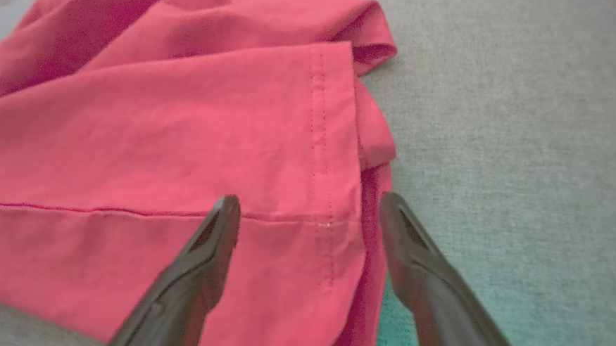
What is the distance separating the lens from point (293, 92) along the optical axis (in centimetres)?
14.2

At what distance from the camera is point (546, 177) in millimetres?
137

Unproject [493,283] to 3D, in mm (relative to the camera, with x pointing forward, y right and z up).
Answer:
(121, 65, -39)

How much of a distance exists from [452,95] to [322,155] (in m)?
0.082

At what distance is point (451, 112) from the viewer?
0.531 ft

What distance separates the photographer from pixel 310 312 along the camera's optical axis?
0.112 m

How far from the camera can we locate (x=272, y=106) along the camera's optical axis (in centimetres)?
14.1

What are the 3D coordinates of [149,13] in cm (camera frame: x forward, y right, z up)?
(15.7, -7.3, 7.4)

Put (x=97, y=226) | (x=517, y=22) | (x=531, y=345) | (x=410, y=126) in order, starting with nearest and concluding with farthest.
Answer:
(x=531, y=345) → (x=97, y=226) → (x=410, y=126) → (x=517, y=22)

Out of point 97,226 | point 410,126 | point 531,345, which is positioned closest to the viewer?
point 531,345

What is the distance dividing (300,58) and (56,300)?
0.141 meters

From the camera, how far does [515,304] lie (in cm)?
11.6

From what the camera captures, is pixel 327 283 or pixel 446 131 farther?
pixel 446 131

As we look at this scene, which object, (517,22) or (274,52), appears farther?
(517,22)

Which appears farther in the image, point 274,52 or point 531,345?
point 274,52

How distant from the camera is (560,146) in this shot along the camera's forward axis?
143mm

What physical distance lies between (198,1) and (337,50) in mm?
78

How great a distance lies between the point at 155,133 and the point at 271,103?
5.0 cm

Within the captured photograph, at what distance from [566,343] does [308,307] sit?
0.273 feet

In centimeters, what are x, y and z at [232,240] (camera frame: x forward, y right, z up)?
(9.6, -2.1, -1.9)

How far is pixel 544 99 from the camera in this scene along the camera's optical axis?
15.8cm

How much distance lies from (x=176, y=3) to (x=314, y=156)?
0.107 metres

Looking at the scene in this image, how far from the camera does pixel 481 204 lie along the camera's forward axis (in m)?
0.136
